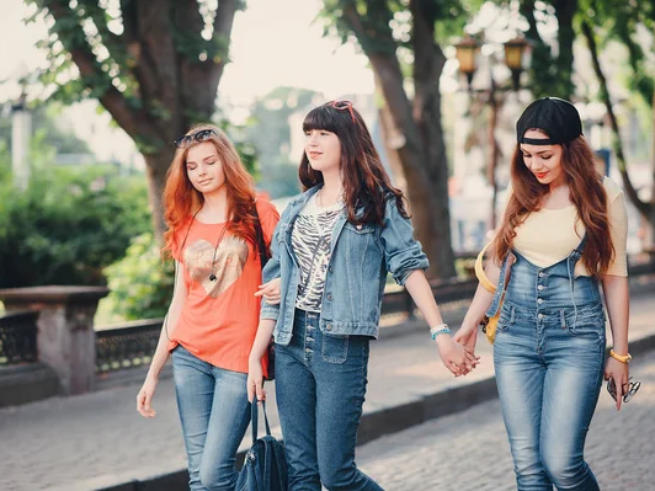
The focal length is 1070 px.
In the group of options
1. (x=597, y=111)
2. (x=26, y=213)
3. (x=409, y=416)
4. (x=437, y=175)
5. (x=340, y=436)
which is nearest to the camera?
(x=340, y=436)

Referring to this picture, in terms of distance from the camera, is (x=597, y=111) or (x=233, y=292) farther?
(x=597, y=111)

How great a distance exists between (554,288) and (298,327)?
1023 millimetres

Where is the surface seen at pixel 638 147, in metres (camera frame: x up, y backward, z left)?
(5.36, -58.56, -16.90)

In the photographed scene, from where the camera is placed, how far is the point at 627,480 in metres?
6.45

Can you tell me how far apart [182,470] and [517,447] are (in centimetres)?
269

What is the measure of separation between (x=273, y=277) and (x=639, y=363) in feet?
29.6

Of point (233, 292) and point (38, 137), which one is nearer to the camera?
point (233, 292)

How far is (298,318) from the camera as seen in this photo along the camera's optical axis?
416cm

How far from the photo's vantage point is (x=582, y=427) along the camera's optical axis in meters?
4.17

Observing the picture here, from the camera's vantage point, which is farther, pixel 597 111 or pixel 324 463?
pixel 597 111

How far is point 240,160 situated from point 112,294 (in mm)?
8437

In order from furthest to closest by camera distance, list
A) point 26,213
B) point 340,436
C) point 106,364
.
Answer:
point 26,213, point 106,364, point 340,436

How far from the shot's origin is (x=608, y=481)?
6434 mm

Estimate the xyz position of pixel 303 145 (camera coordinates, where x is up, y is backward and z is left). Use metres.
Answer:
(0.40, -4.31, 0.10)

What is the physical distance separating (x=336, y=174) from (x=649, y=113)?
27288 mm

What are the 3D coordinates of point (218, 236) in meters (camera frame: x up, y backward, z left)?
(0.04, -4.51, 0.46)

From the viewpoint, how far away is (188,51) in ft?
40.4

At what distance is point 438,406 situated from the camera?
360 inches

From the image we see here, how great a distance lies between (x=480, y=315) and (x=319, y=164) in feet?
3.07

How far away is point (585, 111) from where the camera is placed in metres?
27.9

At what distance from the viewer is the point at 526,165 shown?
4406 mm

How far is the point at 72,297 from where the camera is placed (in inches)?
378
